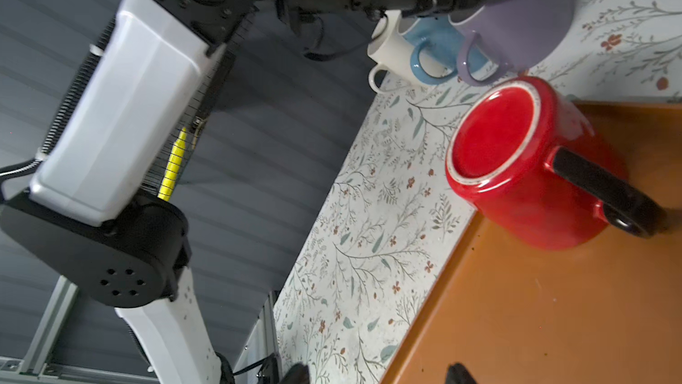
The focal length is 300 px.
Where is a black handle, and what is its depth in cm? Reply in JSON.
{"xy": [633, 213], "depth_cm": 15.3}
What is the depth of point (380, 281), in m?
0.391
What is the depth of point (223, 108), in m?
0.627
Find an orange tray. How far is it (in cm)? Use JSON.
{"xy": [645, 354], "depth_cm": 16.0}
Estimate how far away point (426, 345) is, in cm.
28.4
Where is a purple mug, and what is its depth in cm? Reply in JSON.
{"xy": [521, 24], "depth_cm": 27.5}
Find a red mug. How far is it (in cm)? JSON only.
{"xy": [530, 163], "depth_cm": 16.5}
